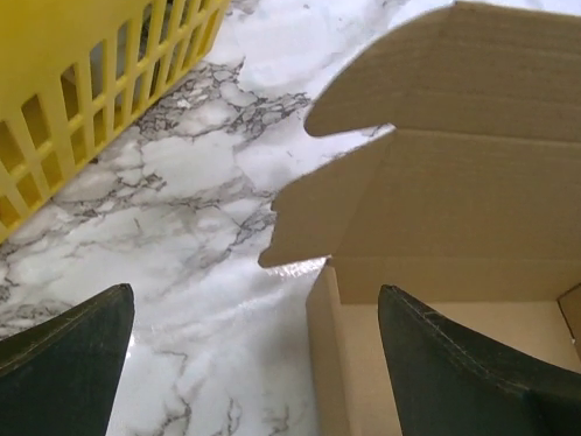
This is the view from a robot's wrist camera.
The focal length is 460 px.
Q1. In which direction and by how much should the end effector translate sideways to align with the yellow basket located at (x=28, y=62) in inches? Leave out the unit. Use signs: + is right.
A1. -2.8

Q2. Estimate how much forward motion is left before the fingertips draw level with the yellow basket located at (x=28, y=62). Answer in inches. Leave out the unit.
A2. 2.1

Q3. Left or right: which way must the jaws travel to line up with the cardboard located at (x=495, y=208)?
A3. right

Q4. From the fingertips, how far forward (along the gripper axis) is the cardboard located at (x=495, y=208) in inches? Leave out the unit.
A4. 2.4

